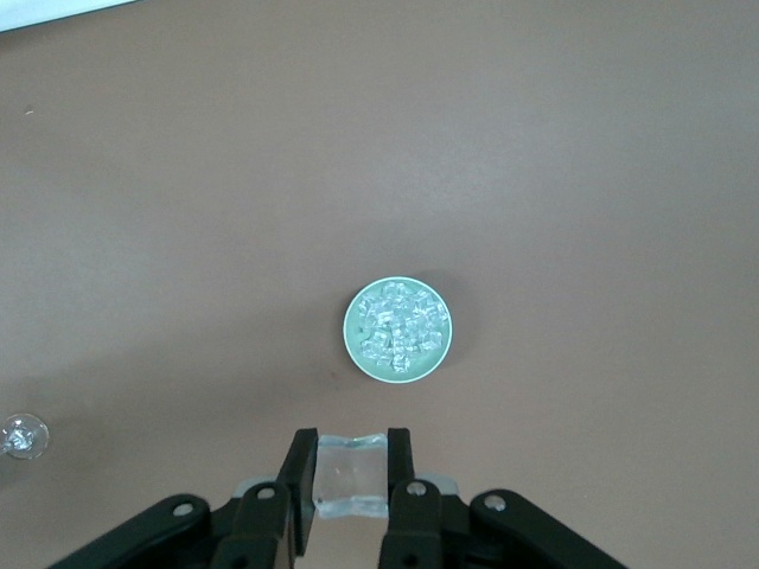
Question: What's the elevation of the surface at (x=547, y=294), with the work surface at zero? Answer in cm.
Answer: approx. 0.0 centimeters

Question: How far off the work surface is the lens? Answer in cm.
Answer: approx. 61.1 centimeters

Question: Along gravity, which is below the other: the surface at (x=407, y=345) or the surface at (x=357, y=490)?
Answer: the surface at (x=407, y=345)

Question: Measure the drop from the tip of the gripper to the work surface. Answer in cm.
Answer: approx. 45.5 centimeters

